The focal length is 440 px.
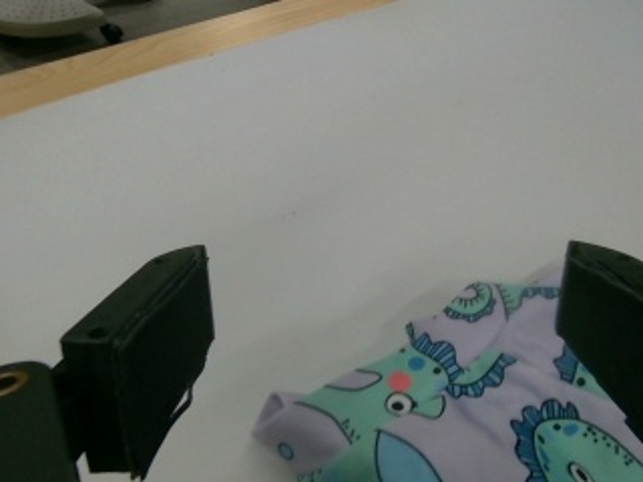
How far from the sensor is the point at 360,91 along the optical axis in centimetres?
30.3

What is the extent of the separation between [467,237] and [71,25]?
165.0 centimetres

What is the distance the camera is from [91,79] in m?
0.348

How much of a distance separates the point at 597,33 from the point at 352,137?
25.2 cm

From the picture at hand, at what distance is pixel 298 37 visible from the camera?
34.9 cm

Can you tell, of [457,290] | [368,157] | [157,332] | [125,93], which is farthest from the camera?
[125,93]

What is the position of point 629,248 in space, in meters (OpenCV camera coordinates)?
(0.158, 0.004, 0.216)

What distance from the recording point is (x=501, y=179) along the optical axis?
24.7 cm

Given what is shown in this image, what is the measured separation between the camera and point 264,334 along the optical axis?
0.191m

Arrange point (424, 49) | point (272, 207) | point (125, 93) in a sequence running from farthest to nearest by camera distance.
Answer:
1. point (424, 49)
2. point (125, 93)
3. point (272, 207)

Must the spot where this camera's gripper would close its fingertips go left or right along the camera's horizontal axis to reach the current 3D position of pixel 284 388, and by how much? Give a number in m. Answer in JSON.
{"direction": "left", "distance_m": 0.029}

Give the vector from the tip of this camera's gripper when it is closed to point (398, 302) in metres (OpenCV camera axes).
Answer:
(0.021, 0.021, 0.086)

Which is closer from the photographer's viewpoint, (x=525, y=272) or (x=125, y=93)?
(x=525, y=272)

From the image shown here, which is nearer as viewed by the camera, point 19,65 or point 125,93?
point 125,93

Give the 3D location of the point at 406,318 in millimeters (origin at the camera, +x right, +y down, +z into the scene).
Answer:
(38, 35, 194)

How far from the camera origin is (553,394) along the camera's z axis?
0.144 metres

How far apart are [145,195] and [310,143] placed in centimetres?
9.9

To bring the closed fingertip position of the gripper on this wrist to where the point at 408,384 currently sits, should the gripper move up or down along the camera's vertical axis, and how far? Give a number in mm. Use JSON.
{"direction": "down", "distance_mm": 42}

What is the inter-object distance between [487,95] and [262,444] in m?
0.262

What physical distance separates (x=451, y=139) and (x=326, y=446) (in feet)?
0.660

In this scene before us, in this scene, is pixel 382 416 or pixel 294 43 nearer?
pixel 382 416

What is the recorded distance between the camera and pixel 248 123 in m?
0.281

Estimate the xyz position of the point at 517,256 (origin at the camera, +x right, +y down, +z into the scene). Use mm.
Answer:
(98, 8, 214)

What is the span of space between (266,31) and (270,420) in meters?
0.354

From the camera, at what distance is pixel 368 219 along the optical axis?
0.230 metres

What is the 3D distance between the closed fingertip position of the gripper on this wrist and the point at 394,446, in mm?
59

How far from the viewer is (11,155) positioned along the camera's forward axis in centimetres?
26.4
